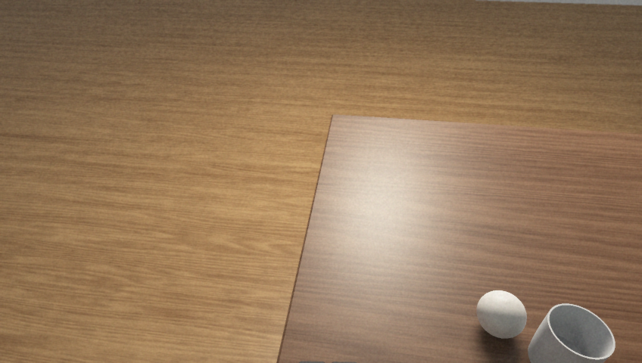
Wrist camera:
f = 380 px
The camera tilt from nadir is 51 deg.
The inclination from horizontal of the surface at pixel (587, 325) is 90 deg.
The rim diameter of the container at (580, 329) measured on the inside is 3.5 cm.
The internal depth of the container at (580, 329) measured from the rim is 3.4 cm.
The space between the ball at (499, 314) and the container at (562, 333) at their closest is 0.7 cm.
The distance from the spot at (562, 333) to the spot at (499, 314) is 5.2 cm.
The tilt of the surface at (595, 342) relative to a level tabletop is 89 deg.
